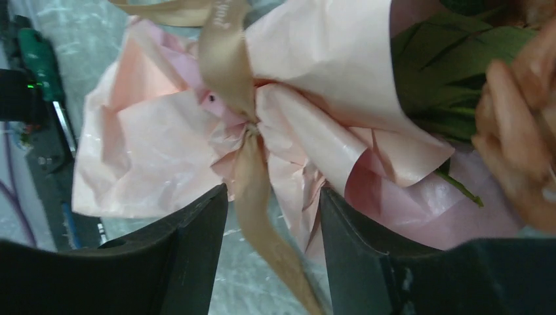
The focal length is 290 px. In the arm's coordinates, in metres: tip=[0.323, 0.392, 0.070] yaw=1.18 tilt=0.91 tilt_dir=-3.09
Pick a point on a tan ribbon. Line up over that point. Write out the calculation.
Tan ribbon: at (225, 67)
Where the gripper would land: (281, 188)
Offset right in the image ~ -0.013 m
Offset up in the image ~ 0.062 m
Image right, in the arm's axes = (cos(yaw), sin(yaw)) = (cos(1.18), sin(1.18)) = (0.381, 0.925)
Image up, in the arm's axes = (-sin(yaw), cos(yaw)) = (-0.925, 0.381)
Move = offset right * image right + offset up * image up = -0.013 * (0.381, 0.925) + 0.062 * (-0.925, 0.381) = (-0.062, 0.012) m
New position = tip + move = (0.323, 0.392) + (-0.062, 0.012) = (0.261, 0.404) m
Distance to move = sqrt((-0.062)**2 + 0.012**2) = 0.063 m
Lined up already (within 0.02 m)? 0.063 >= 0.02, so no
